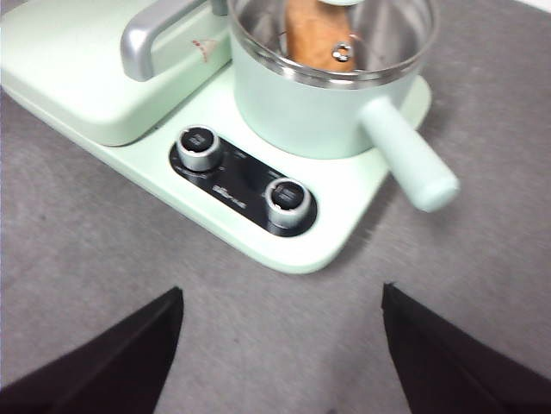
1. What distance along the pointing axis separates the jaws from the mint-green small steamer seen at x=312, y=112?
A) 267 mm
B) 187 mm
B)
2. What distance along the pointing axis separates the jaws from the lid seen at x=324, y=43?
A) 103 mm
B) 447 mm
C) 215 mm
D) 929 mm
C)
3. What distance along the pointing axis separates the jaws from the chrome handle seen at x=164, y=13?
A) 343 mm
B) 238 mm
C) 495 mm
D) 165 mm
B)
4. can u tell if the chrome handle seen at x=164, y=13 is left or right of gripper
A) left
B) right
A)
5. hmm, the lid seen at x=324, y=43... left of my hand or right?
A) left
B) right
B)
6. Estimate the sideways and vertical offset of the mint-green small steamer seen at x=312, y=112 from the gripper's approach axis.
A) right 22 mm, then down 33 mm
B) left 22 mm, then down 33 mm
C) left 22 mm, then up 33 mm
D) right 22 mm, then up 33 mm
D)
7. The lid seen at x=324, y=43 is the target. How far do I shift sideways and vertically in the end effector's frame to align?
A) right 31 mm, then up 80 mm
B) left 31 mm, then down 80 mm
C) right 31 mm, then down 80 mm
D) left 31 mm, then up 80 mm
A)
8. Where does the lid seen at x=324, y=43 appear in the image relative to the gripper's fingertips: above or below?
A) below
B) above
B)
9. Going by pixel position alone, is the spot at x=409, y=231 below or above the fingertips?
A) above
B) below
A)
